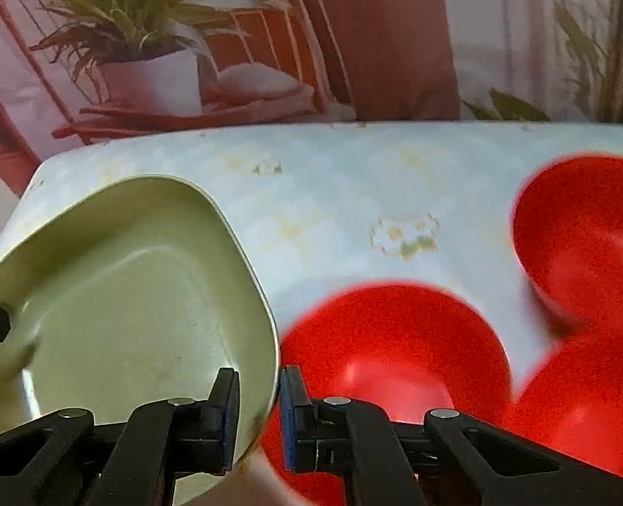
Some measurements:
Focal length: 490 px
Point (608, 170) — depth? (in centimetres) I'd estimate 25.8 cm.
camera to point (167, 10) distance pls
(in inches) Point (167, 10) sits about 17.6 in away.
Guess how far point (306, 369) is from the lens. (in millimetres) It's roughly 252 mm from the lens.
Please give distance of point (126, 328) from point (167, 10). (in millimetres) Looks like 384 mm.
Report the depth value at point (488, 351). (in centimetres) Roughly 21.7 cm.
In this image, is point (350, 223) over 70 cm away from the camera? no
